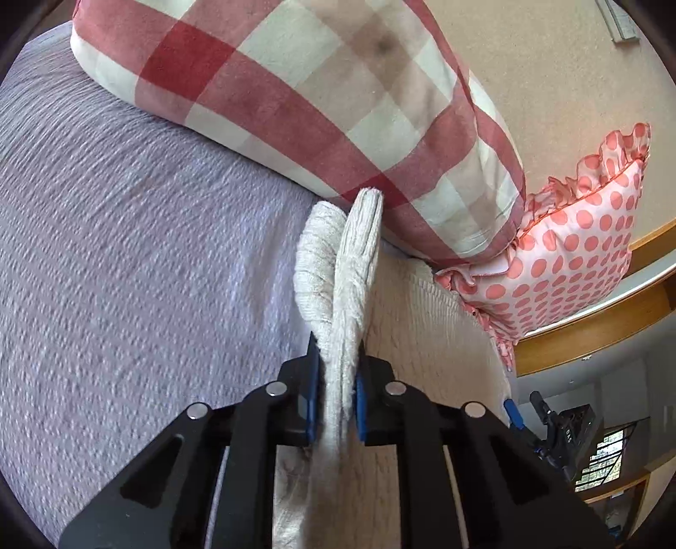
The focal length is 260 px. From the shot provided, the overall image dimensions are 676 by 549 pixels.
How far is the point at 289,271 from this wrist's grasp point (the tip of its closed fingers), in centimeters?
4.5

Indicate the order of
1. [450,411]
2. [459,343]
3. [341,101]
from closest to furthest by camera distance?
[450,411] < [341,101] < [459,343]

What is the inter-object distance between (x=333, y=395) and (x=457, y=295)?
243mm

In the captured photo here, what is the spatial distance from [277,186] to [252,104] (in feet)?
0.196

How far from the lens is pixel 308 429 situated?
67mm

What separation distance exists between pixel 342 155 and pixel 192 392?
12.6 cm

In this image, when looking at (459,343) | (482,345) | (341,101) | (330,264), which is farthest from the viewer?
(482,345)

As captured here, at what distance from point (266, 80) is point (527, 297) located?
0.382 meters

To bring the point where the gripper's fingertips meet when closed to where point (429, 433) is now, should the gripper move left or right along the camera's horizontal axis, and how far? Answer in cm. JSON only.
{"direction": "right", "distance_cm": 2.5}

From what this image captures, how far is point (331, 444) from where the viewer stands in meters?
0.079

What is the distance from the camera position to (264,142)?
0.113 m

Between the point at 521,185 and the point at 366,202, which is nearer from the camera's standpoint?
the point at 366,202

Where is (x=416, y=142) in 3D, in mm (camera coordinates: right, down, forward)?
(42, -71, 120)

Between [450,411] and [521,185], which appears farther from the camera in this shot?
[521,185]

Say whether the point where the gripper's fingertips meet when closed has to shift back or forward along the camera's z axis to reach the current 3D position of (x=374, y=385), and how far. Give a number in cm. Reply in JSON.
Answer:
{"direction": "back", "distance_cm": 4.5}

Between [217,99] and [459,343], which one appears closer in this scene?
[217,99]

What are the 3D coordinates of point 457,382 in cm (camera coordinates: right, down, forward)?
(12.6, 11.1, 23.5)

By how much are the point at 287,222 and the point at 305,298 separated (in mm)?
50

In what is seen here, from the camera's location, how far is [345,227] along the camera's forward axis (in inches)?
5.28

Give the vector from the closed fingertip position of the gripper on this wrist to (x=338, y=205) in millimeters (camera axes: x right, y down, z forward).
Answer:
(1, -80, 33)

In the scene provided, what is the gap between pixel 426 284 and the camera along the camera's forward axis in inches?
8.95

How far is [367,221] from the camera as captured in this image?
0.434 feet

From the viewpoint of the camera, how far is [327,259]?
12.7 centimetres

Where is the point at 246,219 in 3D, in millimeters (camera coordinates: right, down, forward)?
(-46, -29, 124)

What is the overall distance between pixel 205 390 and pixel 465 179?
18.1cm

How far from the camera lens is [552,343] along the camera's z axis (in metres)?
1.276

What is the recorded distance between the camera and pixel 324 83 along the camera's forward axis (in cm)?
8.8
